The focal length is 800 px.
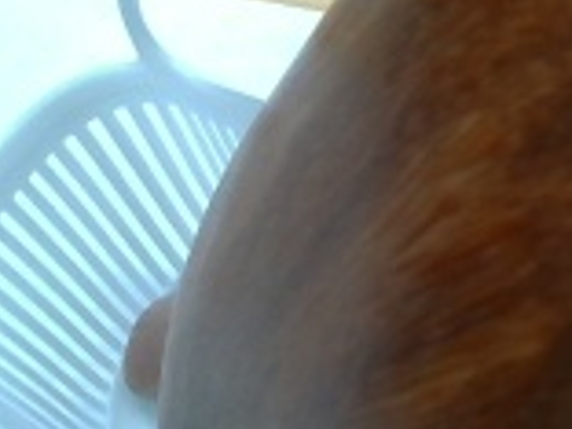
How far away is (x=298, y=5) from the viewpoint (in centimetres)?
37.3

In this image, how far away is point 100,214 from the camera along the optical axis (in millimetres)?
230

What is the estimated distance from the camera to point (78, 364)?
0.762 feet

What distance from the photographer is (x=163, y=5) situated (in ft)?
1.290

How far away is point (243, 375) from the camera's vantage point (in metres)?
0.081

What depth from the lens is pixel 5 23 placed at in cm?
42.5

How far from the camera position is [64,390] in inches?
8.79

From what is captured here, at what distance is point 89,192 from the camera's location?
225 millimetres
